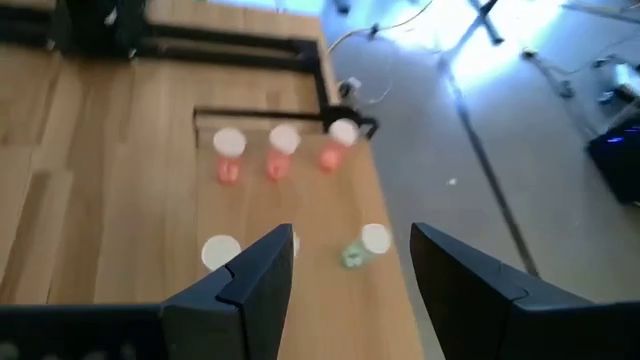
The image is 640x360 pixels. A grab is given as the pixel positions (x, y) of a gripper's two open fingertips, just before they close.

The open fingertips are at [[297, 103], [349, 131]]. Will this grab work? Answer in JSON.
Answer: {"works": false, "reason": "slips"}

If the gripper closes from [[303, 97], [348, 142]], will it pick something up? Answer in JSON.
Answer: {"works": false, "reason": "finger_hits_object"}

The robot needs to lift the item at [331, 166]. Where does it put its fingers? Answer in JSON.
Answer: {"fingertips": [[314, 136], [355, 159]]}

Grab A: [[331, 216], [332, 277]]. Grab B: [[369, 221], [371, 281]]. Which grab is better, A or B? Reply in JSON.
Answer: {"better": "B", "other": "misses"}

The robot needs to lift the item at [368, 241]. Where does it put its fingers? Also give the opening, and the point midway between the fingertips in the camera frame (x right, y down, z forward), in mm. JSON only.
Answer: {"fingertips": [[346, 228], [379, 270]], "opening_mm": 48, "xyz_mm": [33, 62, 294]}

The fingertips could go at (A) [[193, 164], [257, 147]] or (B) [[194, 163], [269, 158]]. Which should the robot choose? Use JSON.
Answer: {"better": "A", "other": "blocked"}

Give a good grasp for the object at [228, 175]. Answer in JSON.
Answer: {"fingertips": [[201, 157], [253, 161]]}

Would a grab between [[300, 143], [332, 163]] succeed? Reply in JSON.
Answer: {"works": false, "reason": "finger_hits_object"}

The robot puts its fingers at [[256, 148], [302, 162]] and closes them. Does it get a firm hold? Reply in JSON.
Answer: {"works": true}

